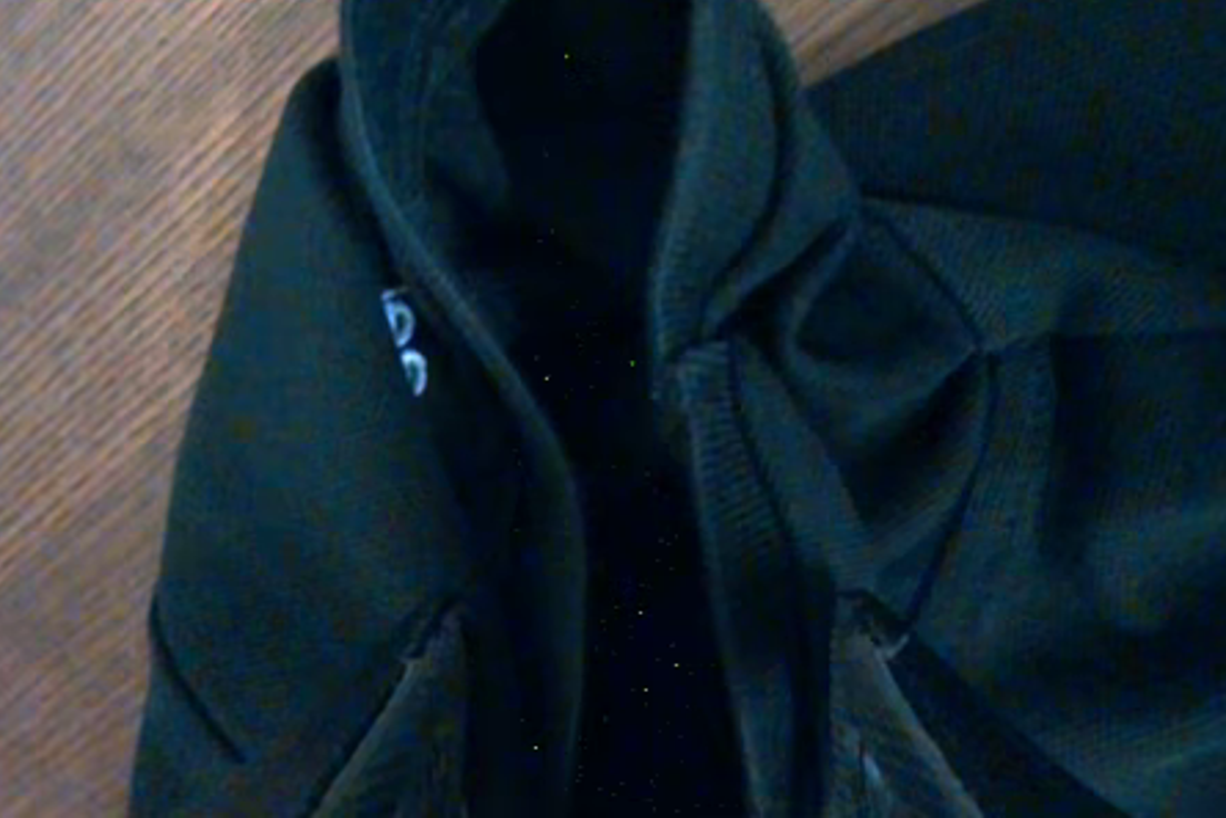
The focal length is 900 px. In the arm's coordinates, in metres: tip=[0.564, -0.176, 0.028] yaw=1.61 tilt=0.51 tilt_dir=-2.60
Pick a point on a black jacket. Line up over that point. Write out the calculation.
Black jacket: at (869, 444)
Spot straight below the gripper: (683, 590)
Error right in the image ~ 0.023 m
Error up in the image ~ 0.019 m
Image right, in the arm's axes = (cos(yaw), sin(yaw)) = (cos(1.61), sin(1.61)) = (-0.039, 0.999)
Image up, in the arm's axes = (-sin(yaw), cos(yaw)) = (-0.999, -0.039)
Move = error right * image right + error up * image up = 0.023 * (-0.039, 0.999) + 0.019 * (-0.999, -0.039) = (-0.020, 0.022) m
New position = tip + move = (0.564, -0.176) + (-0.020, 0.022) = (0.544, -0.154) m
Distance to move = sqrt((-0.020)**2 + 0.022**2) = 0.030 m
Lined up before the move (within 0.02 m)? 0.030 >= 0.02, so no
